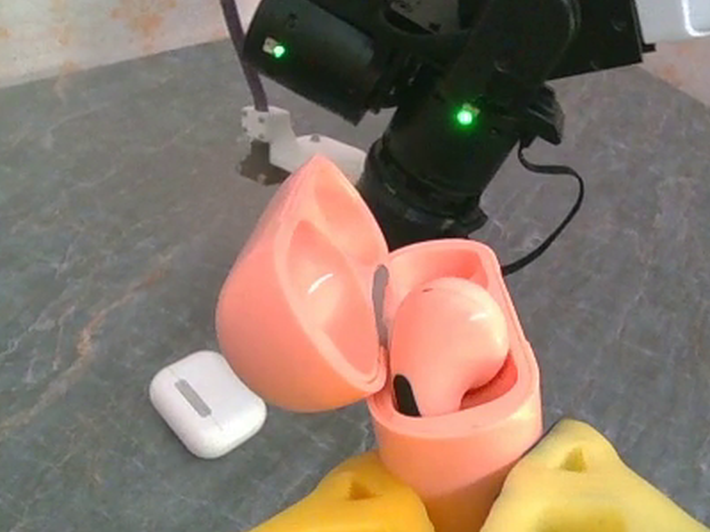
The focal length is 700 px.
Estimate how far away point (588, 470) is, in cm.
7.9
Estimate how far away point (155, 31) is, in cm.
64.2
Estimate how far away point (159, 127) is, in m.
0.556
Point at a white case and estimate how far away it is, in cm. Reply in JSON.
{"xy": [207, 403], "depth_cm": 35.9}
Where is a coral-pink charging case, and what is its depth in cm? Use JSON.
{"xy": [458, 431], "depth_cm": 7.7}
